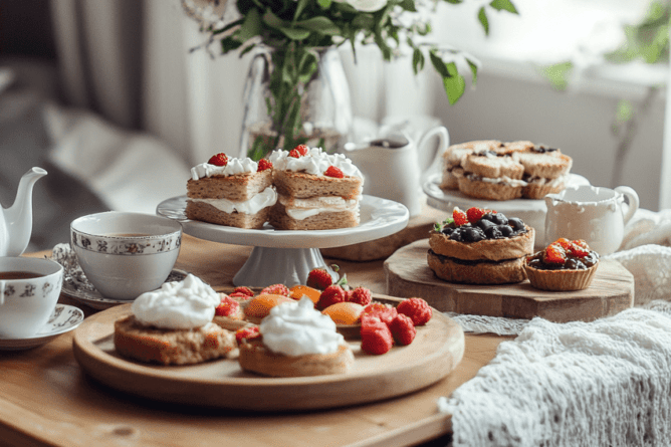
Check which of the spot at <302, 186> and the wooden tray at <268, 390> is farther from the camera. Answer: The spot at <302, 186>.
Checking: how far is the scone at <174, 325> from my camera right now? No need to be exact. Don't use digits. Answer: One hundred forty-three centimetres.
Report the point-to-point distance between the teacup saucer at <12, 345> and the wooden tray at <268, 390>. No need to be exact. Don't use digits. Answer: Twenty-nine centimetres.
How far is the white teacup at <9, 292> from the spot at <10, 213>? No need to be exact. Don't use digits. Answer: Twenty-two centimetres.
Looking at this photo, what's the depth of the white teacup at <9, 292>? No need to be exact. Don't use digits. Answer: One hundred forty-six centimetres.
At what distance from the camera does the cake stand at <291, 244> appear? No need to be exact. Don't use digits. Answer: One hundred sixty-one centimetres.
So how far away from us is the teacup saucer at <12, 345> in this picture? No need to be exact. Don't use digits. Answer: One hundred fifty centimetres.
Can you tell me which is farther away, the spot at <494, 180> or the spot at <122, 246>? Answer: The spot at <494, 180>.
